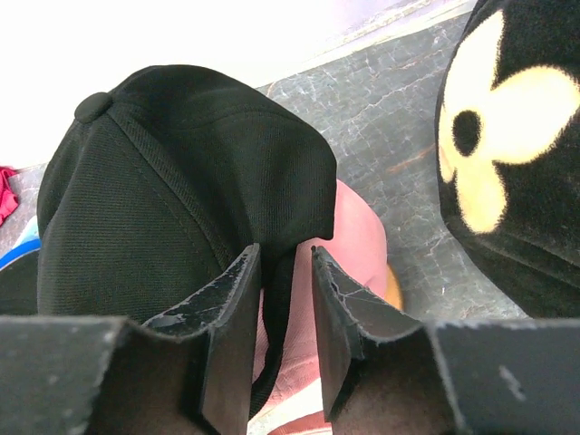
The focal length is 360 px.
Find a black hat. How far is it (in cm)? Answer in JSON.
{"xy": [178, 168], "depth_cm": 14.8}
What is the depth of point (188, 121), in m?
0.165
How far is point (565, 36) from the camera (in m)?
0.138
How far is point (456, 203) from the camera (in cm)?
22.0
